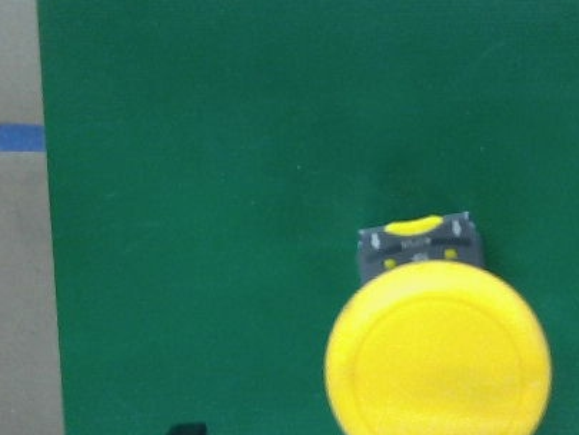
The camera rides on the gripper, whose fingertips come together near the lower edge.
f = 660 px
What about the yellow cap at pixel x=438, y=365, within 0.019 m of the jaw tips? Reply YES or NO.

NO

